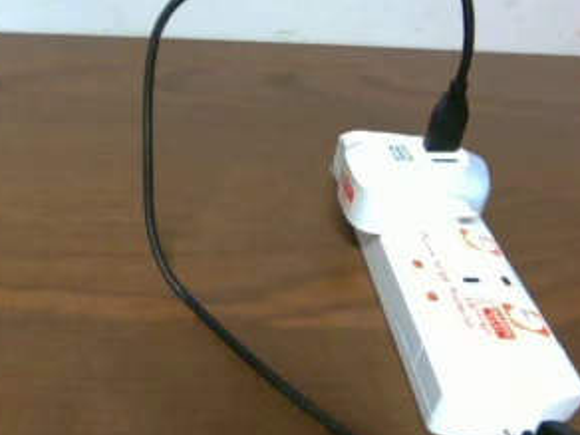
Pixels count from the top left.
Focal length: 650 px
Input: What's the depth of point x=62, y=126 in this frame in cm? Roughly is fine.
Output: Maybe 42 cm.
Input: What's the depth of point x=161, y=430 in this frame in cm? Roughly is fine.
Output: Maybe 24 cm.
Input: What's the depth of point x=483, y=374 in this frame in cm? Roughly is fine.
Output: Maybe 25 cm.
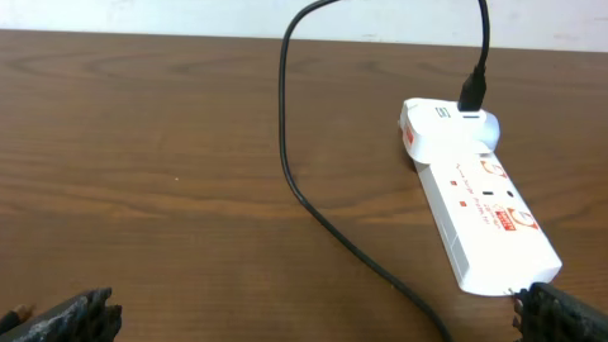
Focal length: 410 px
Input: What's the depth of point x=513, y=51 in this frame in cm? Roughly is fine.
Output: Maybe 56 cm.
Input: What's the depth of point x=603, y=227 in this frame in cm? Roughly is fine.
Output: Maybe 30 cm.
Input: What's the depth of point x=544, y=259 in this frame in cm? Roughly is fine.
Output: Maybe 23 cm.
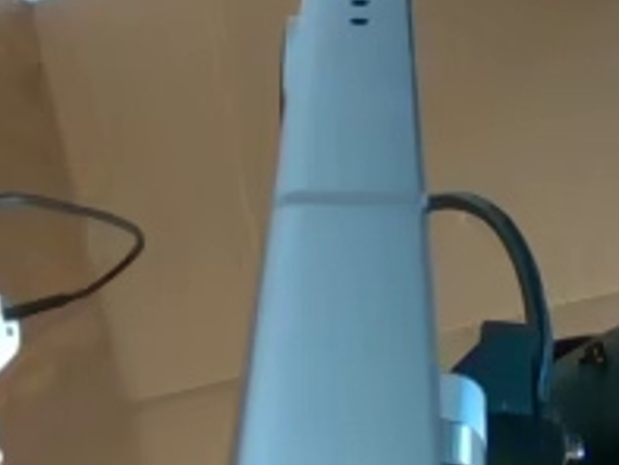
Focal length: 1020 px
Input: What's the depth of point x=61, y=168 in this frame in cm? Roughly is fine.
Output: Maybe 100 cm.
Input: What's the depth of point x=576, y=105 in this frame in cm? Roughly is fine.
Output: Maybe 95 cm.
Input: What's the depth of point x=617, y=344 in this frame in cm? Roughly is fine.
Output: Maybe 29 cm.
